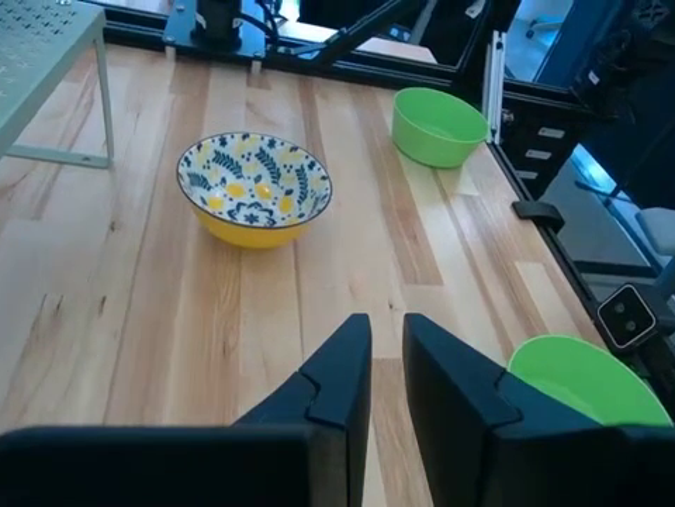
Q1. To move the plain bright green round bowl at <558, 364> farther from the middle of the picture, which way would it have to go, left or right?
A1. Right

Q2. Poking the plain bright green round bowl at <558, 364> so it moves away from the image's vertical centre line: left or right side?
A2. Left

